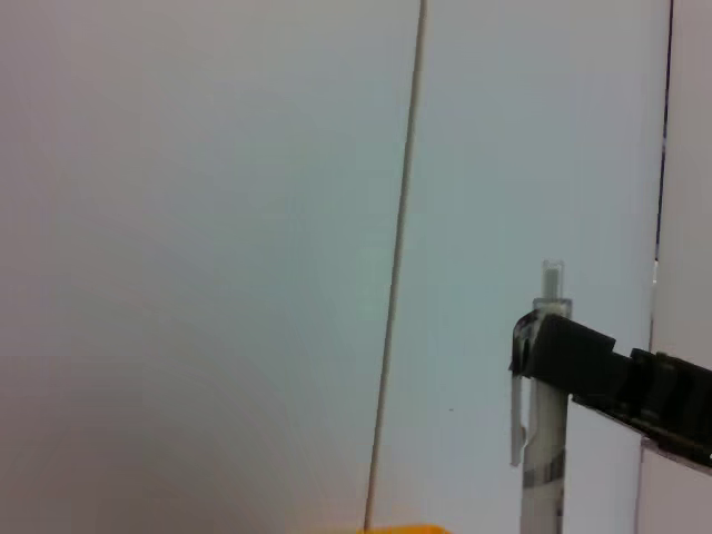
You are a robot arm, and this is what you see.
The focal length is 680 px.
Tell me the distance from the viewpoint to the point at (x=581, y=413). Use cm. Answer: 66.2
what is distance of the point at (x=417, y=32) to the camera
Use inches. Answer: 20.7
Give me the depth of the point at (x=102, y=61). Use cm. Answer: 37.7
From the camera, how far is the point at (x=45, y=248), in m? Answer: 0.360
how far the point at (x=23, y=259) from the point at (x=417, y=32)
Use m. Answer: 0.332
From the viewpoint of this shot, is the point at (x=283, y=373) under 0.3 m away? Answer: no
